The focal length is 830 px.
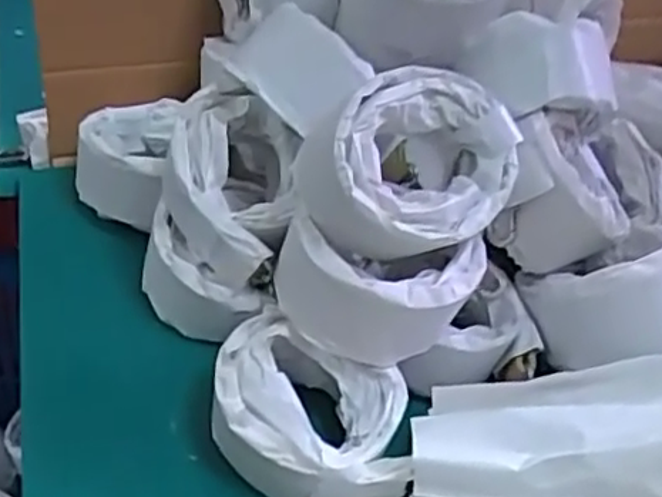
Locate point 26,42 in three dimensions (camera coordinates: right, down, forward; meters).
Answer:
(-0.280, -0.190, 0.739)

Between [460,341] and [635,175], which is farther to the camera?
[635,175]

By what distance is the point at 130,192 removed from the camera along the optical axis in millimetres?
512

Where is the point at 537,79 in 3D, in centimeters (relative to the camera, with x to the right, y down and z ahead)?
(11.3, -9.3, 45.8)

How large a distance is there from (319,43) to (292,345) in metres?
0.164

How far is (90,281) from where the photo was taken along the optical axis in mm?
507

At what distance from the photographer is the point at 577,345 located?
1.490 ft

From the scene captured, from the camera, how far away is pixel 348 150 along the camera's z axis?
373 millimetres

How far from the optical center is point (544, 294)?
0.461 m

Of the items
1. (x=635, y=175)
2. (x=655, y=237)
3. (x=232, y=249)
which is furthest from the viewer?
(x=635, y=175)

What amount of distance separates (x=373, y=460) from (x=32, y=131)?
1.151 feet

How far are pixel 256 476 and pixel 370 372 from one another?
7.7 centimetres

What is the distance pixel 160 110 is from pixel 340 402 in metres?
0.243

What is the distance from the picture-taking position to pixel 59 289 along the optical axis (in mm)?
505

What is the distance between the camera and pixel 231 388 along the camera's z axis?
1.341 ft

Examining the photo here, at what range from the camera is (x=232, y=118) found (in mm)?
475

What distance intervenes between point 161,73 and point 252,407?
0.920ft

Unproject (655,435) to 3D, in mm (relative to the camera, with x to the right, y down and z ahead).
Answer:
(142, 81, 376)

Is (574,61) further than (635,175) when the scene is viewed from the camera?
No

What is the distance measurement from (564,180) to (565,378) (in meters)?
0.100

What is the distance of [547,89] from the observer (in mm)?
448

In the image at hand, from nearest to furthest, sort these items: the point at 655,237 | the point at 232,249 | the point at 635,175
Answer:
1. the point at 232,249
2. the point at 655,237
3. the point at 635,175
